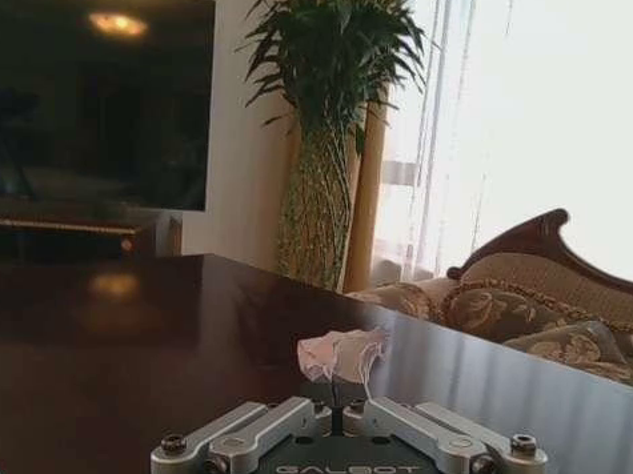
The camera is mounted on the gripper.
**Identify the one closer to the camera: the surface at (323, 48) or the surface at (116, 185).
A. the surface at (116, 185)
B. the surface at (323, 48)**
B

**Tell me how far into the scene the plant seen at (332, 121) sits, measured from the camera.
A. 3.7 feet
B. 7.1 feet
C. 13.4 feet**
B

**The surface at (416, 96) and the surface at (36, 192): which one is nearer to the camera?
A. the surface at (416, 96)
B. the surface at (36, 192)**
B

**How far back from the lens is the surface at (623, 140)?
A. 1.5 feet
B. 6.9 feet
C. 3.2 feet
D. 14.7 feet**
B

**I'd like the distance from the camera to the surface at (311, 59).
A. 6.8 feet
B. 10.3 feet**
A

